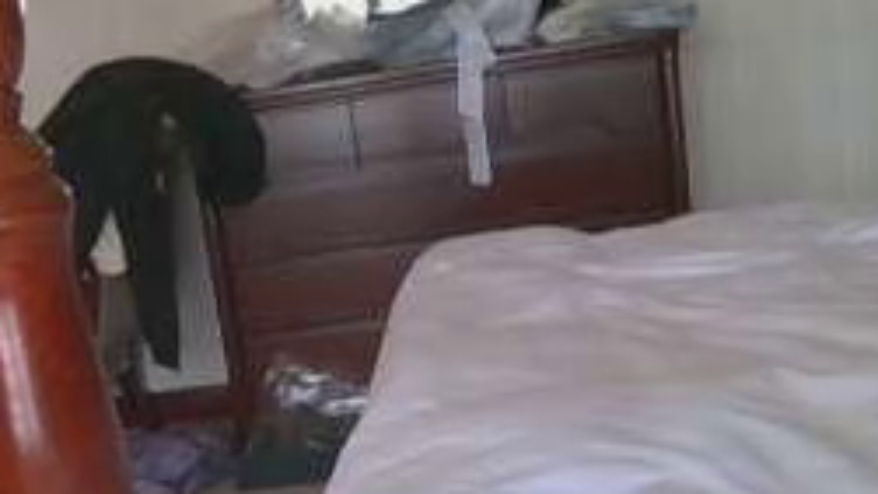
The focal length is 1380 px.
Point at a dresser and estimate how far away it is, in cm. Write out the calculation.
Location: (582, 120)
Edge pixels: (215, 259), (688, 184)
Apparent size = sqrt((688 - 215)^2 + (259 - 184)^2) = 479 px
True size ≈ 114.6 cm
Distance from the camera = focal length * true size / apparent size = 1380 * 114.6 / 479 = 330.2 cm
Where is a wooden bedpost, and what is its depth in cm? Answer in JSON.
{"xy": [40, 418], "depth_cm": 81.5}
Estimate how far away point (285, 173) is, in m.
3.338
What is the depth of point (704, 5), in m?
3.581
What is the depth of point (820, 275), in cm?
132.4
